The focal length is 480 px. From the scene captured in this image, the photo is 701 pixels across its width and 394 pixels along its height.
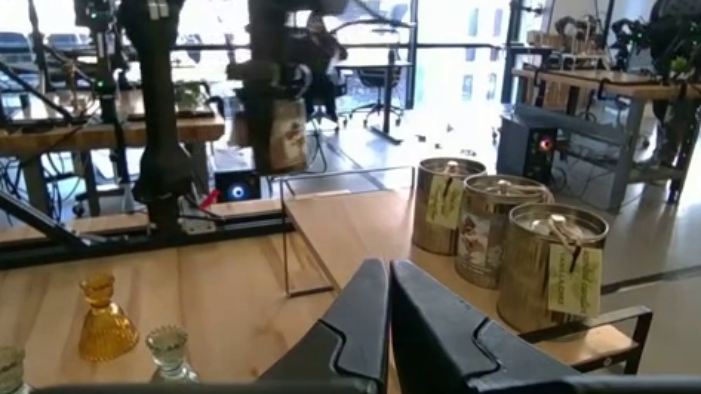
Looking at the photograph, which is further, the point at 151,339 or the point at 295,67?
the point at 295,67

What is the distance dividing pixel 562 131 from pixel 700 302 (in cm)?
160.5

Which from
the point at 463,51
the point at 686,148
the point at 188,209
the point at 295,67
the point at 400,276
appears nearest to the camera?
the point at 400,276

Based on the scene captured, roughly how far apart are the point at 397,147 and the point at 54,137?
271.8 cm

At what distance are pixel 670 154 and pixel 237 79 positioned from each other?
3.677m

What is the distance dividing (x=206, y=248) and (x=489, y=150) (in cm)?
336.2

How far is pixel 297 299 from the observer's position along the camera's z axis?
697mm

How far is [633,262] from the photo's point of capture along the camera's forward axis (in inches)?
101.68

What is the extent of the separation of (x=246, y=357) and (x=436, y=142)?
364.9 cm

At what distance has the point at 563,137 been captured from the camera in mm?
3531

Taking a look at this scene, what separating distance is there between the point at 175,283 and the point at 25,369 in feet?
0.737

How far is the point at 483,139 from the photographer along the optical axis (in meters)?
4.144

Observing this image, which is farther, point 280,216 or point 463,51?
point 463,51

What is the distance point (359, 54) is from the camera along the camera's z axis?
4624 millimetres

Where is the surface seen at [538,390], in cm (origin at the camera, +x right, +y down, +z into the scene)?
(1.7, 1.8, 4.4)

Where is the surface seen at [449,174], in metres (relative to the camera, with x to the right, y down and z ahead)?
(0.106, -0.025, 0.515)

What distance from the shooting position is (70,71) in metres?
2.141

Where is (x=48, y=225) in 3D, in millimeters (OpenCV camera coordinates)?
(-480, 46, 761)

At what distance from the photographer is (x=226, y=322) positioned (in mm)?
644

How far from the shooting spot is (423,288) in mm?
88

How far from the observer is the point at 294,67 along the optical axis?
1.898ft

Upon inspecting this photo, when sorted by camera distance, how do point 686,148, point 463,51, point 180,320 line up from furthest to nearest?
point 463,51, point 686,148, point 180,320

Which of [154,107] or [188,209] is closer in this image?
[154,107]
